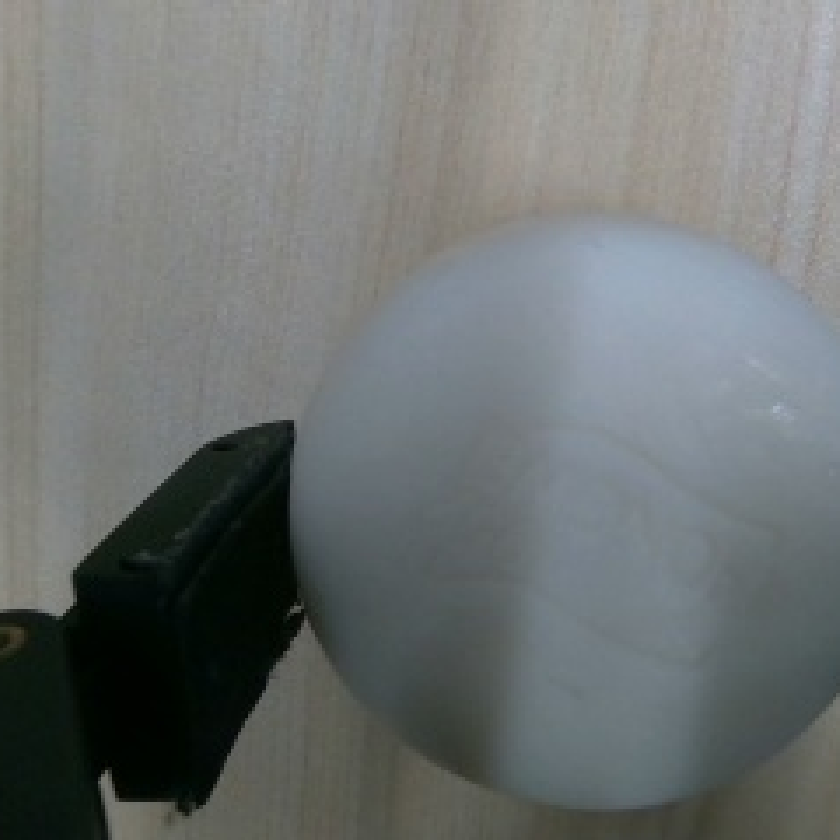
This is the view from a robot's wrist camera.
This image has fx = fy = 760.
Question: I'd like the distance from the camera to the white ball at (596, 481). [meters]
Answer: 0.067 meters.

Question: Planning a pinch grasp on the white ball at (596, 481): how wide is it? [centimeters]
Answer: 5.6 centimeters.

